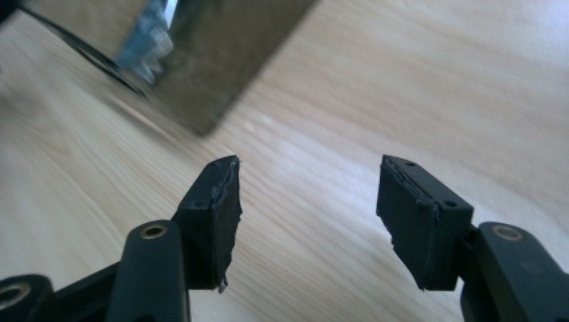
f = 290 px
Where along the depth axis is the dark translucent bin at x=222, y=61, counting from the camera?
188 mm
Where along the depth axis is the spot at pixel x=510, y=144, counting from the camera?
147 mm
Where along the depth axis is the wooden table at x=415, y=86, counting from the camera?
175 mm
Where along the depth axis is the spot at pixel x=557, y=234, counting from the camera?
127 mm
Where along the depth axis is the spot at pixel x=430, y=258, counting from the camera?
71 mm
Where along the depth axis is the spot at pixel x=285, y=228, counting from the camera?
164 mm
